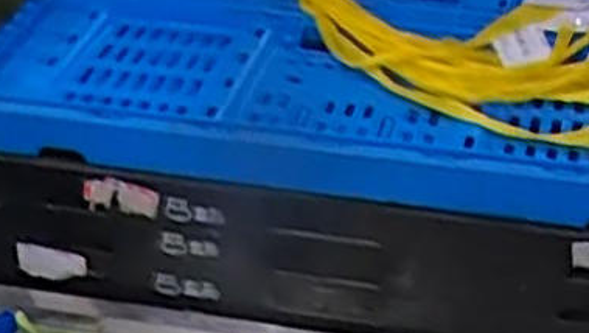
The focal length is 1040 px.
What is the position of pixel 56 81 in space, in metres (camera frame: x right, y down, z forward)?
(-0.174, -0.062, 0.781)

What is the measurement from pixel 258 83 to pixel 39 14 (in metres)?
0.203

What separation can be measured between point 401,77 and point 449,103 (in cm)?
4.1

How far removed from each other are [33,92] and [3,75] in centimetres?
3.6

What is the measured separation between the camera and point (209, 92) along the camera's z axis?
0.763 m

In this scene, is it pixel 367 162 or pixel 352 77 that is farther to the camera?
pixel 352 77

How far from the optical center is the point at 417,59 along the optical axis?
0.738 metres

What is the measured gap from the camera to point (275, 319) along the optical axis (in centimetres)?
78.2

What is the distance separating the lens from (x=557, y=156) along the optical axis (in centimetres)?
66.7

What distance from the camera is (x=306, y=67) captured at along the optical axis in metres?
0.771

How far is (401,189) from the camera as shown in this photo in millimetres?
684

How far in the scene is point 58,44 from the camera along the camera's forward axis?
0.813 metres

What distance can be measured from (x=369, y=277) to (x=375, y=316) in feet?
0.118

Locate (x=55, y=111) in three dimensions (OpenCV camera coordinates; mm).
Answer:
(-166, -38, 737)

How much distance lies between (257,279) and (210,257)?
3.8 centimetres

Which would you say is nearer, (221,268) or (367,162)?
(367,162)

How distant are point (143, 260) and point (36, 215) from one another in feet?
0.282

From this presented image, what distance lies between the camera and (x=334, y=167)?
2.261 ft

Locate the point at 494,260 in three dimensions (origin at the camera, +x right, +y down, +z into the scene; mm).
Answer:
(136, 64, 698)

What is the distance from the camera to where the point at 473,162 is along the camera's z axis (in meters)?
0.666
